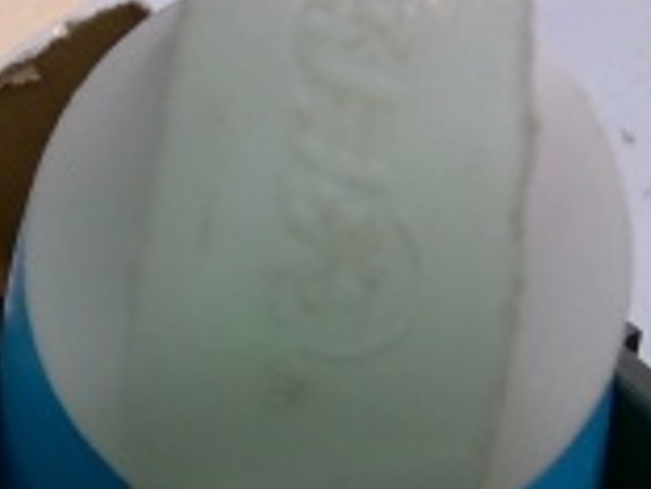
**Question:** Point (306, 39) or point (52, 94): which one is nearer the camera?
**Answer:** point (306, 39)

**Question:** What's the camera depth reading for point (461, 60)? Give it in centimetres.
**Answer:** approx. 6.4 centimeters

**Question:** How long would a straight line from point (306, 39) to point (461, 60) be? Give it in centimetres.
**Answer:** approx. 1.0 centimeters

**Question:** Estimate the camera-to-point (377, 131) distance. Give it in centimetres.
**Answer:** approx. 6.2 centimeters

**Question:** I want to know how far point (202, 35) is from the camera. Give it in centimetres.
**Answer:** approx. 6.3 centimeters

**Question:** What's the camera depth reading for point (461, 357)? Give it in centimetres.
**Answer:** approx. 6.4 centimeters

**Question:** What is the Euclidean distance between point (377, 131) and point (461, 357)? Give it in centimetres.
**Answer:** approx. 1.6 centimeters

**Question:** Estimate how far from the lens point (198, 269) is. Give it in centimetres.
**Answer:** approx. 6.1 centimeters

